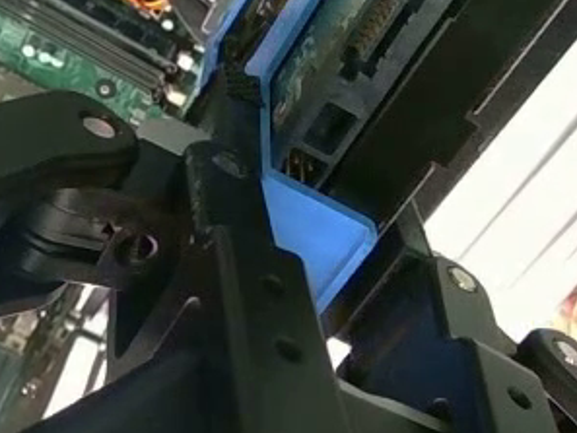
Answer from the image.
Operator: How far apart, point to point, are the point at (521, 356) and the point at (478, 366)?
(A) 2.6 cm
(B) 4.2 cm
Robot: (A) 2.6 cm
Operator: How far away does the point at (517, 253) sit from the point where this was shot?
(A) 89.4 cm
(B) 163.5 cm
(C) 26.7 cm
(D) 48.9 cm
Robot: (D) 48.9 cm
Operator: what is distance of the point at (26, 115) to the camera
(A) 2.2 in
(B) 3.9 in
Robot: (B) 3.9 in
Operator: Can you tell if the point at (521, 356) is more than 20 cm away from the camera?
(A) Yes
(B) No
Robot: (B) No
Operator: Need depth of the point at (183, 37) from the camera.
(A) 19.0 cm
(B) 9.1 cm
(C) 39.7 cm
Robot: (C) 39.7 cm
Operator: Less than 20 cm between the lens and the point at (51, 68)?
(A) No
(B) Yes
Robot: (A) No
